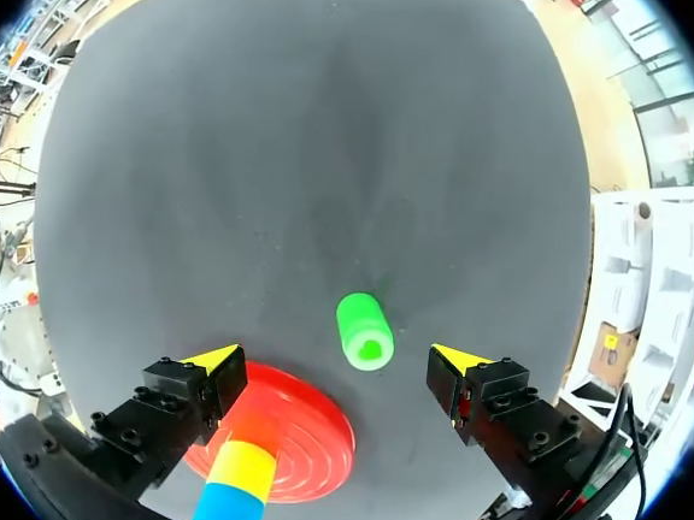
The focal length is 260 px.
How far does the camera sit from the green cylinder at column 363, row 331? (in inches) Its depth is about 4.3 inches.
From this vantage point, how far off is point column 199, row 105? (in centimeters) Looks like 14.0 centimeters.
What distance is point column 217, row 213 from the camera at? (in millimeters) Depth: 151 millimeters.
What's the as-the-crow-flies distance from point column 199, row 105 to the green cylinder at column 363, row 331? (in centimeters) ~19.1 centimeters
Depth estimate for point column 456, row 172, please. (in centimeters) Looks like 15.2 centimeters.
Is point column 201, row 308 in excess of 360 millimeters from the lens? no
